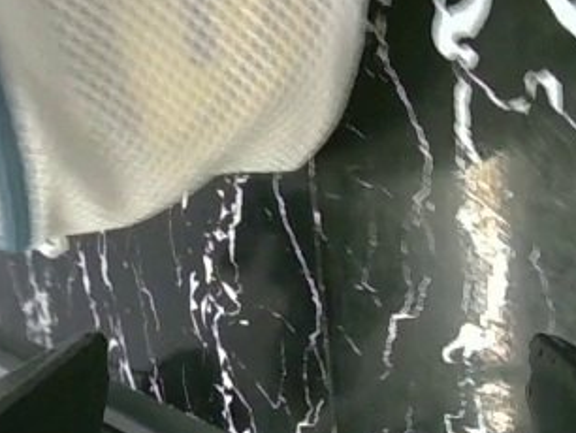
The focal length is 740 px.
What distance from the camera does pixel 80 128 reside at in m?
0.21

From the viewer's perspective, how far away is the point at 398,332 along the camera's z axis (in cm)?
27.1

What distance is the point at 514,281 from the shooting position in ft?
0.74

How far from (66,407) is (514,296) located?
5.87 inches

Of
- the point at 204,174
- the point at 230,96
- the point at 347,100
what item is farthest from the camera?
the point at 347,100

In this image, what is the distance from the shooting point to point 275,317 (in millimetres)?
330

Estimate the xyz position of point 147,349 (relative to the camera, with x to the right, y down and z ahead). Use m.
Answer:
(-0.083, 0.079, 0.439)

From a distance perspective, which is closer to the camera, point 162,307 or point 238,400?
point 238,400

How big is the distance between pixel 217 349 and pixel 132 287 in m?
0.09

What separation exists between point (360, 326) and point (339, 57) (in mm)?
106

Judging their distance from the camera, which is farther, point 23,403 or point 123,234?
point 123,234

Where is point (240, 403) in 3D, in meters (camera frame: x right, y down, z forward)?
(-0.024, 0.094, 0.366)

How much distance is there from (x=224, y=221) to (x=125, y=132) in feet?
0.45

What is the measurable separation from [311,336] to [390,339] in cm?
4.8

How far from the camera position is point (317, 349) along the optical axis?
0.31 m

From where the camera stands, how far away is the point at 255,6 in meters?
0.21

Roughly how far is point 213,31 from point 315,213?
10.4 centimetres

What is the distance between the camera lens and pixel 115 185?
22.8 centimetres

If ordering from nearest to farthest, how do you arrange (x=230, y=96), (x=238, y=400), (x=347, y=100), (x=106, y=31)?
(x=106, y=31) < (x=230, y=96) < (x=347, y=100) < (x=238, y=400)

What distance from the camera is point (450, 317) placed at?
249 mm

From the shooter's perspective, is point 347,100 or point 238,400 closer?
point 347,100

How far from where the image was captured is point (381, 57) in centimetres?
25.8

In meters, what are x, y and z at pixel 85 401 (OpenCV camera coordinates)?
(-0.037, 0.034, 0.136)
